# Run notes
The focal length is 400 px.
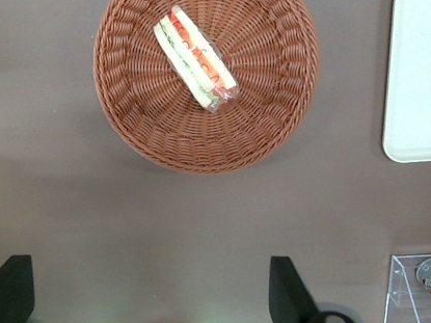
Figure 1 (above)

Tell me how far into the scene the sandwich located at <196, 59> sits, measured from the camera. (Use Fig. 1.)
18.7 inches
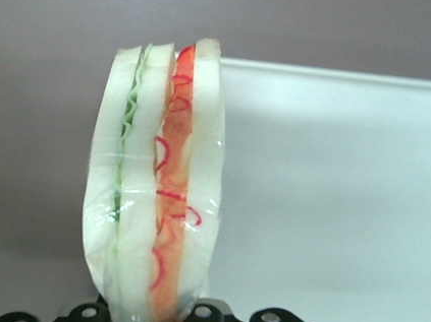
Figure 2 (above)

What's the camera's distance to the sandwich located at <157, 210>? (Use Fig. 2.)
5.3 inches
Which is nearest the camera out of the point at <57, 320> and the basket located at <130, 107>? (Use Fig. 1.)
the basket located at <130, 107>
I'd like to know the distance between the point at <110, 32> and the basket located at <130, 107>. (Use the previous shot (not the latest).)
4.3 inches
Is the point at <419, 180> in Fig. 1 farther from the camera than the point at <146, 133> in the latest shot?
yes
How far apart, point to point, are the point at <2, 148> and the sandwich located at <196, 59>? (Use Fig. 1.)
13.5 inches
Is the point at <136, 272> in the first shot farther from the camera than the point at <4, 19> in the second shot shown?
yes
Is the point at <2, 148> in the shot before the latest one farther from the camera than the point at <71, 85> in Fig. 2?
yes
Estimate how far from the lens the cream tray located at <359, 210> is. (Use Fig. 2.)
12.0 inches
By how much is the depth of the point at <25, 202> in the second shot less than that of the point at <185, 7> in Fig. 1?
9.2 inches
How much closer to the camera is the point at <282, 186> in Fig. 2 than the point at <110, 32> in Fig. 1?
7.9 inches
